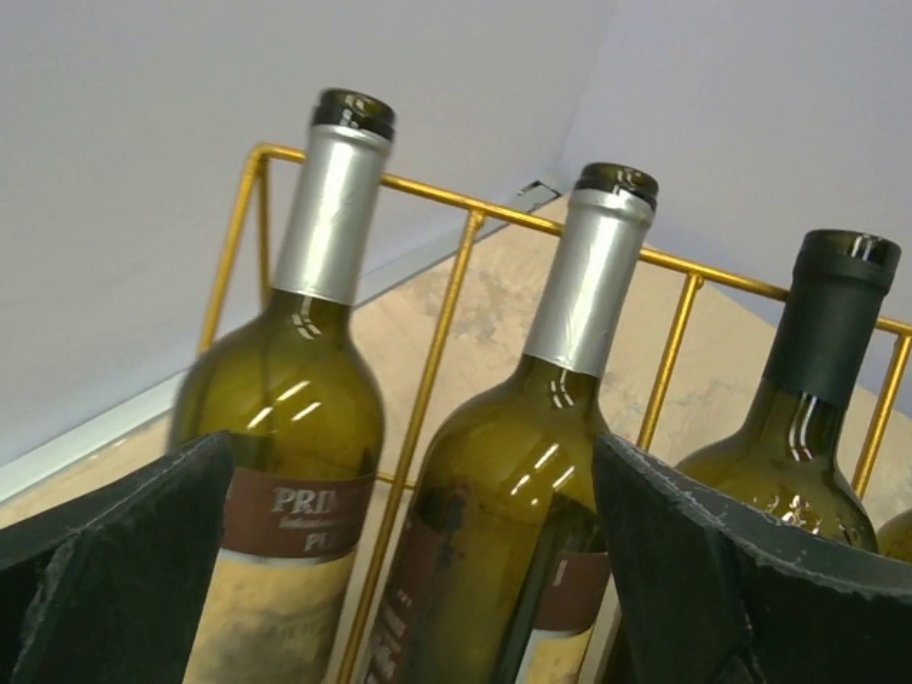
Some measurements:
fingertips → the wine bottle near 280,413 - 57 millimeters
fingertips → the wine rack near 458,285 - 93 millimeters
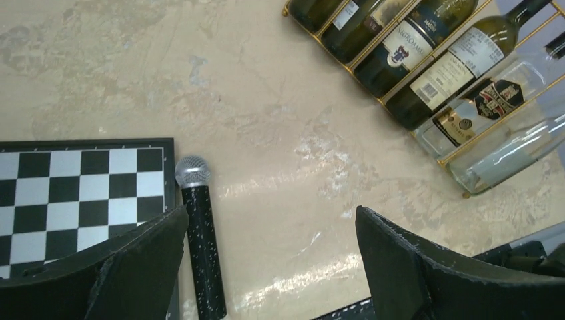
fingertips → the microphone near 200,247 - 286 millimeters
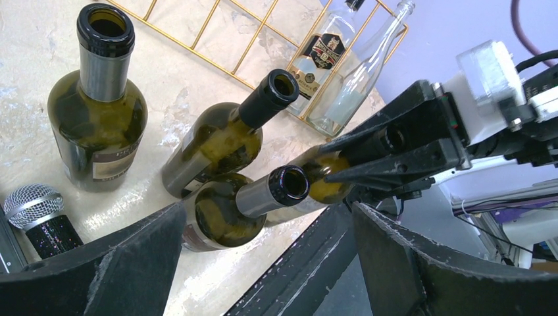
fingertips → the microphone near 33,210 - 304 millimeters
